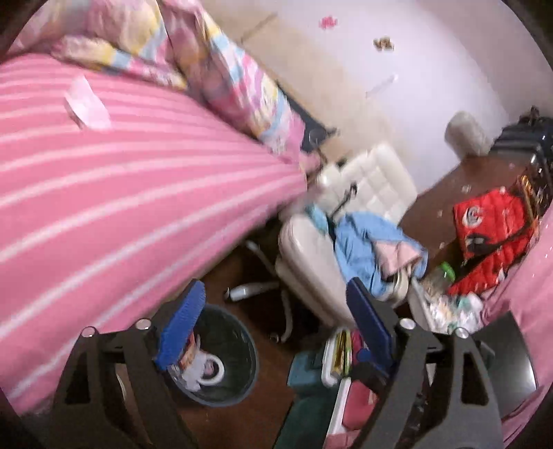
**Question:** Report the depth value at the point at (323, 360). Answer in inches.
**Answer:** Approx. 30.6 inches

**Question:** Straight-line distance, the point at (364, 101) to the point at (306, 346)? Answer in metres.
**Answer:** Approx. 1.745 metres

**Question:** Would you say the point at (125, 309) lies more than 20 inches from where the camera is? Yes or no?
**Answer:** No

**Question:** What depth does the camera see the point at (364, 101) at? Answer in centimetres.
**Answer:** Approx. 136.5 centimetres

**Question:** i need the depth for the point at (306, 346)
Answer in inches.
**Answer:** Approx. 39.6 inches

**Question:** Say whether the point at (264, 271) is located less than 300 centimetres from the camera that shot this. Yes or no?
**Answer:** Yes

